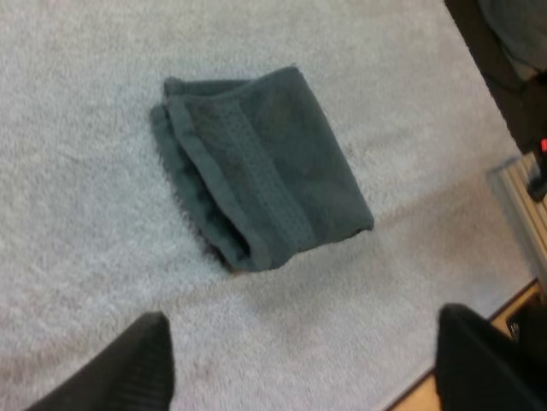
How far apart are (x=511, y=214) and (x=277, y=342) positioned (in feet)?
1.11

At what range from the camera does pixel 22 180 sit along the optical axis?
0.31 m

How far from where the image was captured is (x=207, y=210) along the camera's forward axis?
0.36m

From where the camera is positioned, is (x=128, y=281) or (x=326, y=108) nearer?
(x=128, y=281)

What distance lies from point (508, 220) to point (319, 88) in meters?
0.27

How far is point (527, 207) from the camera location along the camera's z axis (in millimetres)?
571

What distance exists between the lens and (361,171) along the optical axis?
469mm

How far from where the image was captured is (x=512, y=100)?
1.09 meters

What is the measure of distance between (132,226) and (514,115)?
961mm

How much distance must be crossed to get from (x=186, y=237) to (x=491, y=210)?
357mm

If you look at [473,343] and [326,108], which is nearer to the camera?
[473,343]

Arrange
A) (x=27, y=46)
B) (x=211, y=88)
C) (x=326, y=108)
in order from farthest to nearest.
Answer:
(x=326, y=108) → (x=211, y=88) → (x=27, y=46)

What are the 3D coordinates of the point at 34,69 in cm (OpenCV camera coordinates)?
(-15.9, -9.2, 33.4)

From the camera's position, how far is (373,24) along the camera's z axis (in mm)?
551

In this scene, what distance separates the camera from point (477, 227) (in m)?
0.54

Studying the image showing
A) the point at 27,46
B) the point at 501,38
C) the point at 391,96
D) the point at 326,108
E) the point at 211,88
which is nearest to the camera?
the point at 27,46

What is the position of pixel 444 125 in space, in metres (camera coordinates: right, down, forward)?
(0.171, -0.096, 0.563)

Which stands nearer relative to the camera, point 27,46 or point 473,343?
point 473,343

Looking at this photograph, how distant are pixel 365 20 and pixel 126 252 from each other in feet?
1.19

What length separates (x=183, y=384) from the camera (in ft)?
1.05

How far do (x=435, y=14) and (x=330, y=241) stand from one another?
37.7 centimetres

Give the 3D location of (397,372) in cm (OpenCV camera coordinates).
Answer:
(9.0, 12.6, 41.9)

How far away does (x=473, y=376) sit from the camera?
0.09m
